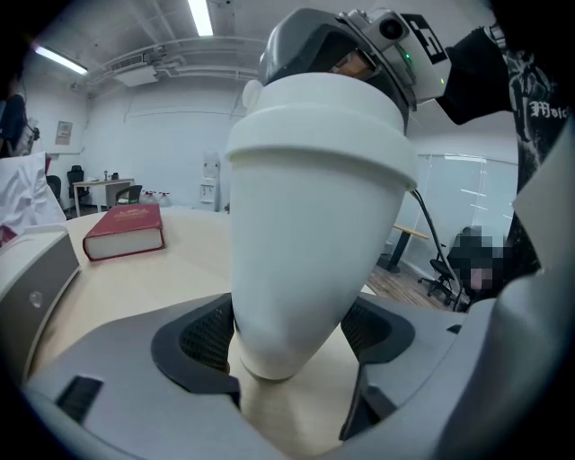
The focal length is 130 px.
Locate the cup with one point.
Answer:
(309,234)

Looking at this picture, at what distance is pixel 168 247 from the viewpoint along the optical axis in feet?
0.801

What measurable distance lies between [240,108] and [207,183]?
1.617m

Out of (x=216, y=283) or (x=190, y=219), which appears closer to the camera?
(x=216, y=283)

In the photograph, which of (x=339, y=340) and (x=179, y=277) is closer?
(x=339, y=340)

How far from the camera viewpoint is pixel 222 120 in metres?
2.045

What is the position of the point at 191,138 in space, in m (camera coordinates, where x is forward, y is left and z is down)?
(1.998, 1.827, -1.707)

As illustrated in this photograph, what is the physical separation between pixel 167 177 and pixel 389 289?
14.266ft

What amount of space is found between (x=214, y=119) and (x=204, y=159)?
874 millimetres

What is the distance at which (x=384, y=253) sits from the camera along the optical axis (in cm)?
271.8

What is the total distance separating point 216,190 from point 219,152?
0.742 m

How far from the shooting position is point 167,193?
6.893 feet

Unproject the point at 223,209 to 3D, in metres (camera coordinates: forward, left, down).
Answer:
(2.424, 1.220, -0.349)

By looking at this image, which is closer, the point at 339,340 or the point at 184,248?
the point at 339,340

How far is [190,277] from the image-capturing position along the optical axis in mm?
189

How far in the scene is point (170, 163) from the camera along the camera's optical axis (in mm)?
2019

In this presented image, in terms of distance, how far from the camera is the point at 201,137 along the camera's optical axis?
6.714ft

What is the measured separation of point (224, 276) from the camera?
8.46 inches
